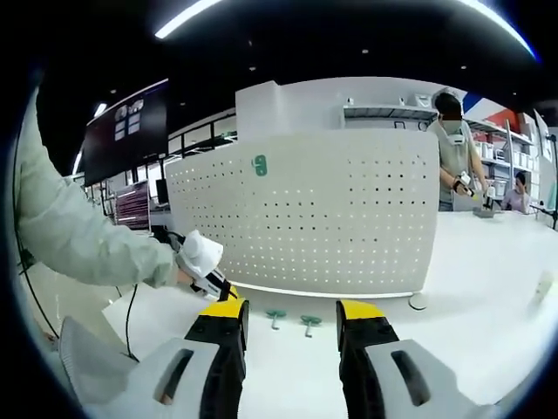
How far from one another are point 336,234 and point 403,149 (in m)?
0.217

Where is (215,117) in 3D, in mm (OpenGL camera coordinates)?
(-1695, 2239, -3574)

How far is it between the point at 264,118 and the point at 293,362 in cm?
301.3

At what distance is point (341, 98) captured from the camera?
2.373 metres

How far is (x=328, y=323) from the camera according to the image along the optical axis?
1.068 feet

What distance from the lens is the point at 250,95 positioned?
2.587m

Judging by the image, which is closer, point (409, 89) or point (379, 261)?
point (379, 261)

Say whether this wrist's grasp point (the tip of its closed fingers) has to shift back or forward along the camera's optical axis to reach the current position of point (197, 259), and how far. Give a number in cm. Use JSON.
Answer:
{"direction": "forward", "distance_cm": 15.3}

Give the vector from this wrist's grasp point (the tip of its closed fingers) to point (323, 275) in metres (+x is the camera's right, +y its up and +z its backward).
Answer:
(0.067, -0.082, -0.272)

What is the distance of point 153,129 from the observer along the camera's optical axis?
0.513 metres

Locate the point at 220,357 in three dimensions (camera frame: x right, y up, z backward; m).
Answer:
(-0.025, -0.052, -0.049)

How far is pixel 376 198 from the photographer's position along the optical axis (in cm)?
32.4

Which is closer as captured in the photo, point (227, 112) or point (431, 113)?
point (431, 113)

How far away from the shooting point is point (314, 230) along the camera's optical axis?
1.238ft

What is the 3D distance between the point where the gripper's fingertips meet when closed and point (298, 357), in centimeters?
22.6

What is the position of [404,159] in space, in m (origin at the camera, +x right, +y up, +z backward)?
(0.215, 0.104, -0.288)

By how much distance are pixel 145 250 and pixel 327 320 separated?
37.0 cm

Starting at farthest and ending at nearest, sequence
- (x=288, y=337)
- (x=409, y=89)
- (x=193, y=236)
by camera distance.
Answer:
(x=409, y=89) → (x=288, y=337) → (x=193, y=236)

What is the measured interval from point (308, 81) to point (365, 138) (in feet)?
9.695

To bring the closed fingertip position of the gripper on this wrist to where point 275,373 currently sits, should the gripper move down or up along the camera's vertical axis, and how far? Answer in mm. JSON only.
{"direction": "down", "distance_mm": 202}

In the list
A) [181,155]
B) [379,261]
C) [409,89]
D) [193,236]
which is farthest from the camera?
[181,155]

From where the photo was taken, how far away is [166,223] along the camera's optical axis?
87.99 inches

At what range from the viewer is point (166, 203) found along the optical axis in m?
2.552

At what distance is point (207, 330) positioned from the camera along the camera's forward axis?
0.211 feet

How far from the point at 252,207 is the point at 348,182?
0.211 m

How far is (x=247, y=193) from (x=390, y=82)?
3.125m
